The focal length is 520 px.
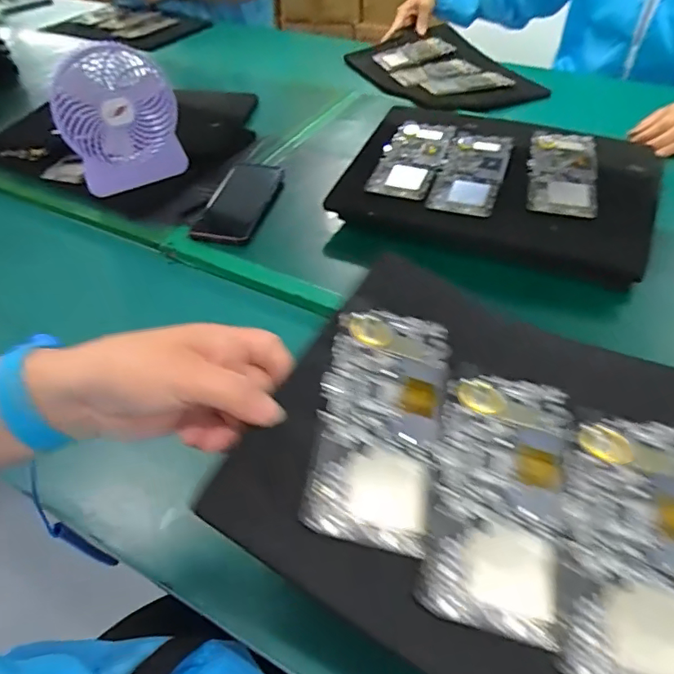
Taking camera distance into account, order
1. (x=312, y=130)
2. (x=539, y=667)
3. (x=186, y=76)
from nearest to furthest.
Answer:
(x=539, y=667) < (x=312, y=130) < (x=186, y=76)

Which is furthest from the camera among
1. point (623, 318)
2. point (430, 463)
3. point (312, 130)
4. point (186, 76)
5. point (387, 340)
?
point (186, 76)

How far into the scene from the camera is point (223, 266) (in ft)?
1.967

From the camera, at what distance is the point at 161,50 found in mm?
1022

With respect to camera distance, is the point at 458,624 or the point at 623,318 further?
the point at 623,318

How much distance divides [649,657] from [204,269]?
20.44 inches

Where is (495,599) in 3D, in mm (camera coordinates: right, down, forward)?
(82, 136, 270)

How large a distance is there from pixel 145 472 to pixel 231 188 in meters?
0.387

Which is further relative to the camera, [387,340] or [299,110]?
[299,110]

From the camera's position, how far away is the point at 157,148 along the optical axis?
652mm

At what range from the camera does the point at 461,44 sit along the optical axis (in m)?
0.981

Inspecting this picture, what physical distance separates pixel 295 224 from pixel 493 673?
1.682 feet

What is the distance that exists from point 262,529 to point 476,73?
35.71 inches

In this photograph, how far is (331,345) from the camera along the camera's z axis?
0.338m

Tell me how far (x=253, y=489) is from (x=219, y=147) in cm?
59.4

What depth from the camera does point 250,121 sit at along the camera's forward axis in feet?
2.585

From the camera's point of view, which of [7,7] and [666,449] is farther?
[7,7]

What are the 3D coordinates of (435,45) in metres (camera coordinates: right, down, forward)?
(0.186, -0.551, 0.985)

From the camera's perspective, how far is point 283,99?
861mm

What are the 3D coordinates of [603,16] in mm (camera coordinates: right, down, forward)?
(458, -550, 895)

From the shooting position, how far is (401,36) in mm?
1003

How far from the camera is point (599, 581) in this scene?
0.899 feet

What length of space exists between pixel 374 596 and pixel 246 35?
1198mm
